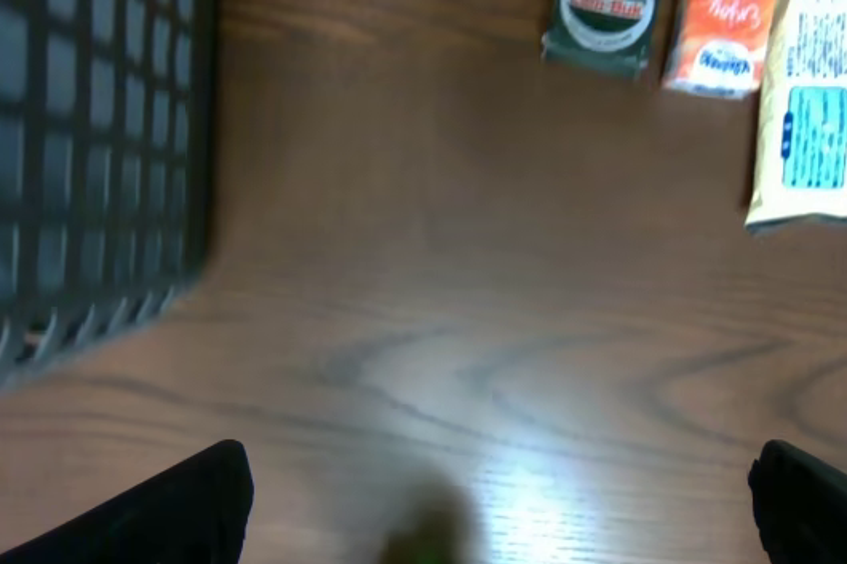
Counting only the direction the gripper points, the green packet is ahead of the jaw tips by 0.269 metres.
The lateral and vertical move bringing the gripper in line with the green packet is 0.060 metres right and 0.071 metres up.
